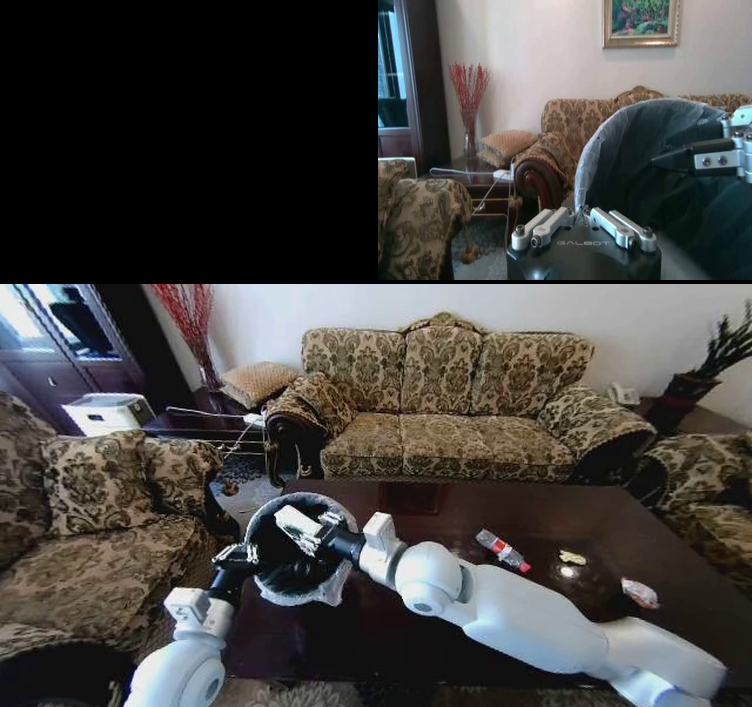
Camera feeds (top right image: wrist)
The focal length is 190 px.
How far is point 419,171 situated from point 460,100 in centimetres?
65.1

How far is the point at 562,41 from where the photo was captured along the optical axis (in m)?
2.12

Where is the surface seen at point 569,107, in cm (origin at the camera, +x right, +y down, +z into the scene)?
(2.7, -25.3, 190.1)

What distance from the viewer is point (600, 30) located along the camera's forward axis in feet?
6.88

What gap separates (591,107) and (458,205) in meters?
1.36

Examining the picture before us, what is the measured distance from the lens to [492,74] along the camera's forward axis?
2181 millimetres

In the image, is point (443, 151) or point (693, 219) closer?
point (693, 219)

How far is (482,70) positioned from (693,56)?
2.38 m

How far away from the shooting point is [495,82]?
86.15 inches

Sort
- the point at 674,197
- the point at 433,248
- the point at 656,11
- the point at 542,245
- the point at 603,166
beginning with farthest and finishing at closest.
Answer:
1. the point at 656,11
2. the point at 433,248
3. the point at 674,197
4. the point at 603,166
5. the point at 542,245

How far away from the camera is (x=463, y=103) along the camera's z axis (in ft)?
6.57

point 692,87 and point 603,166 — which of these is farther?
point 692,87

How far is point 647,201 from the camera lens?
25.6 cm

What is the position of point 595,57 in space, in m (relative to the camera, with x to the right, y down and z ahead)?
(0.326, -0.702, 2.132)

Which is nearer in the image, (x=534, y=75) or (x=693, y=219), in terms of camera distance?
(x=693, y=219)

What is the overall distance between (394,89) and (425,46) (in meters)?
0.43

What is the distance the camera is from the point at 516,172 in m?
1.34

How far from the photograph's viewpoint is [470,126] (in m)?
2.04

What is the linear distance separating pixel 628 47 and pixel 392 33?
2348mm

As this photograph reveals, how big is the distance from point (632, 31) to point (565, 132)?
3.760 ft

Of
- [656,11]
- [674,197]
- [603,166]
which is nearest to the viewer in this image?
[603,166]

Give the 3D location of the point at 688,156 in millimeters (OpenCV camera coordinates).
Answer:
(141, 14, 217)

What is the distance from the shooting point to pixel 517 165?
1.34 meters
